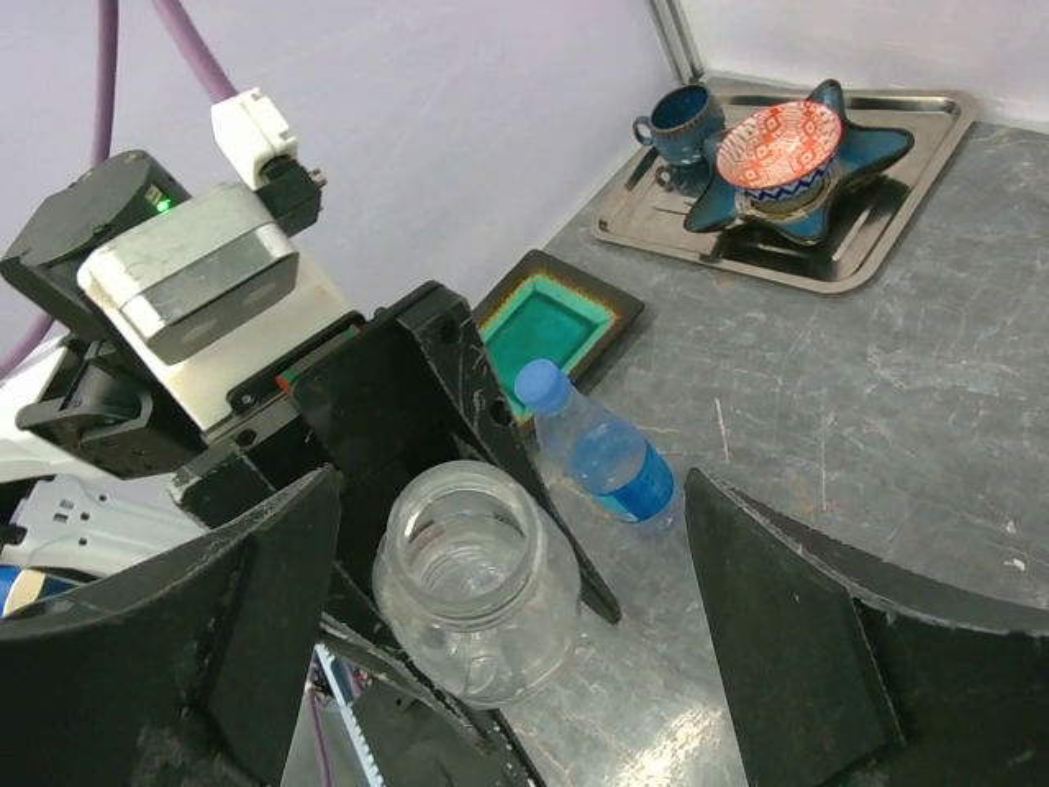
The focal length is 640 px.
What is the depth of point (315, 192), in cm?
16.5
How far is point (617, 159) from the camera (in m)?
0.883
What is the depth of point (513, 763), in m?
0.514
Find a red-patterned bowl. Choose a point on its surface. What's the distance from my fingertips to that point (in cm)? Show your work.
Where the fingertips would meet: pixel (513, 484), depth ≈ 14.9 cm
Red-patterned bowl: pixel (777, 154), depth ≈ 64.4 cm
Forward = object depth - fingertip depth = 64.4 - 14.9 = 49.5 cm
Right of the fingertips ≈ 26.1 cm
Down from the fingertips ≈ -26.3 cm
Distance = √(forward² + right² + down²) = √(49.5² + 26.1² + (-26.3)²) = 61.8 cm
